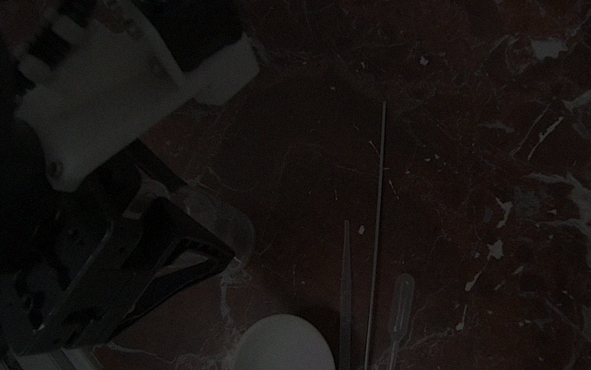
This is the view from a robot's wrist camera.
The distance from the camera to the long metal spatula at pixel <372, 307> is 249 mm.
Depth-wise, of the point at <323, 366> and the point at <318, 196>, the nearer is the point at <323, 366>.
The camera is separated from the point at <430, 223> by 252 mm.
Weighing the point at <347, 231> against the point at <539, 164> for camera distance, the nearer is the point at <539, 164>.
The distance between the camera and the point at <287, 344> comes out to 255 mm.
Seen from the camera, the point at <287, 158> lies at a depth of 306 mm.
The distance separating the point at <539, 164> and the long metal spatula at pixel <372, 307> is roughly 128 mm.
